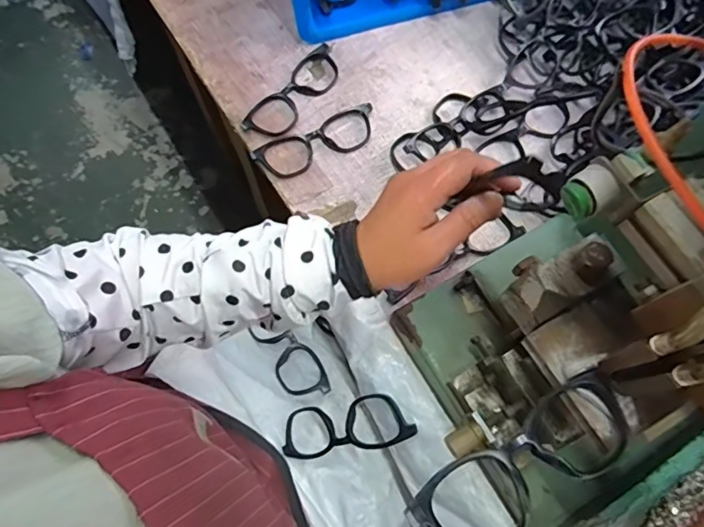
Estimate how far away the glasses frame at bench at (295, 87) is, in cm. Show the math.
Edges: (243, 129), (329, 46)
Physical size ≈ 13.4 cm
Apparent size = √((329 − 243)² + (129 − 46)²) = 120 px
Focal length ≈ 510 px
Depth = focal length × physical size ÷ apparent size = 510 × 13.4 ÷ 120 = 57.0 cm
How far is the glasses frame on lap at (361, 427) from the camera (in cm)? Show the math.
Edges: (282, 451), (416, 424)
Physical size ≈ 12.8 cm
Apparent size = √((416 − 282)² + (451 − 424)²) = 137 px
Depth = focal length × physical size ÷ apparent size = 510 × 12.8 ÷ 137 = 47.6 cm
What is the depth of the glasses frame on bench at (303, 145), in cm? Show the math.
Edges: (251, 158), (373, 108)
Physical size ≈ 14.2 cm
Apparent size = √((373 − 251)² + (158 − 108)²) = 132 px
Depth = focal length × physical size ÷ apparent size = 510 × 14.2 ÷ 132 = 54.9 cm
